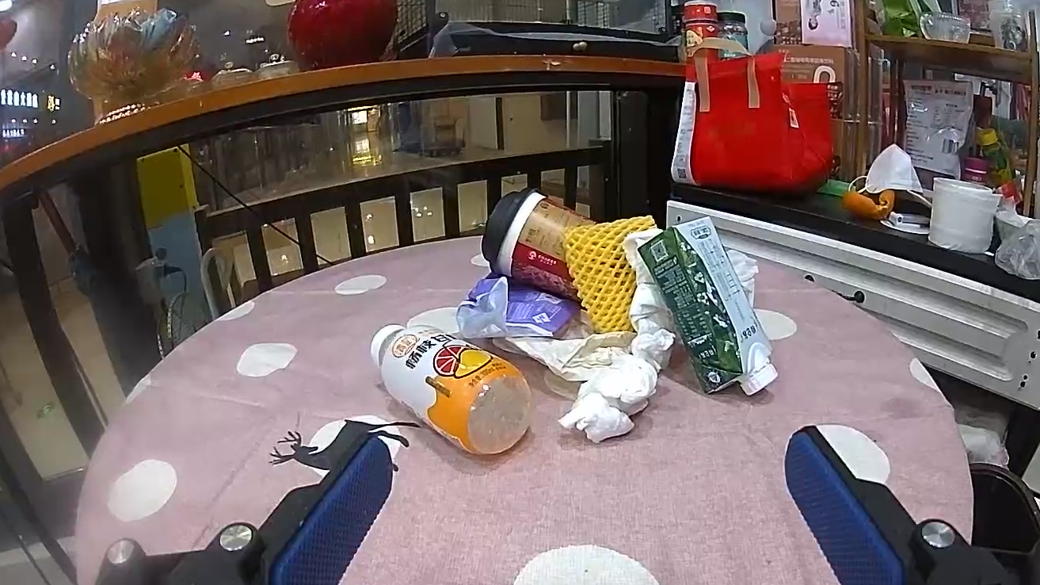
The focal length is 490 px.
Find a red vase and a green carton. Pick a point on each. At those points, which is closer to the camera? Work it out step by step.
Red vase: at (341, 2), depth ≈ 70.2 cm
Green carton: at (703, 302), depth ≈ 32.5 cm
Compare the depths: 32.5 < 70.2
Closer: green carton
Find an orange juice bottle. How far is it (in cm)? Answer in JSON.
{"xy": [455, 382], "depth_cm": 26.7}
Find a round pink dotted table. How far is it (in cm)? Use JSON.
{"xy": [590, 525], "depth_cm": 23.6}
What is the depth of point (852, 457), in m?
0.268
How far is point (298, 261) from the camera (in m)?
1.102
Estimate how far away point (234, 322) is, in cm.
47.2
